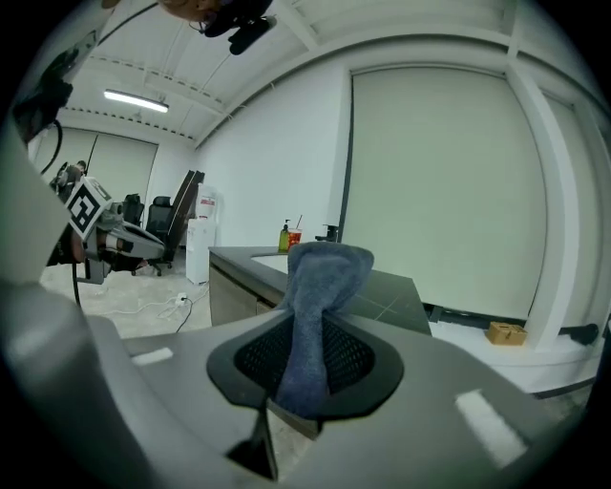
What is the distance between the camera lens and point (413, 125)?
2.250 feet

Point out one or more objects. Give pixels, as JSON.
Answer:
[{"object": "cloth", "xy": [321, 306]}]

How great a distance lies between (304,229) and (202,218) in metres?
1.402

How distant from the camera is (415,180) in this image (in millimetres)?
734

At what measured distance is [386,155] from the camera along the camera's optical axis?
828 millimetres

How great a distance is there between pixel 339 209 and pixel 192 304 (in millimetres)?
1600

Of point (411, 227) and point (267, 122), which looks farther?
point (267, 122)

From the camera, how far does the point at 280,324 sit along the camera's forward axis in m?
0.082

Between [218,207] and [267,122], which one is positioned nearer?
[267,122]

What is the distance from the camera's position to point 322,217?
873 millimetres

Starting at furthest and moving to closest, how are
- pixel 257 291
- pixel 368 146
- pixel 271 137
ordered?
pixel 271 137
pixel 368 146
pixel 257 291

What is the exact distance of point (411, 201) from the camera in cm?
75.8

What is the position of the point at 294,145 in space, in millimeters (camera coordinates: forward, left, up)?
(1012, 113, 753)

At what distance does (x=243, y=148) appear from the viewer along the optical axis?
4.650ft

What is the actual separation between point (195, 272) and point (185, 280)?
0.244 metres

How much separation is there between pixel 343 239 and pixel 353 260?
0.941 meters

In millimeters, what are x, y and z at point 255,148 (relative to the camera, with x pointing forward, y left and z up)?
(1290, 553, 957)

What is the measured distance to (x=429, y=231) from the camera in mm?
703
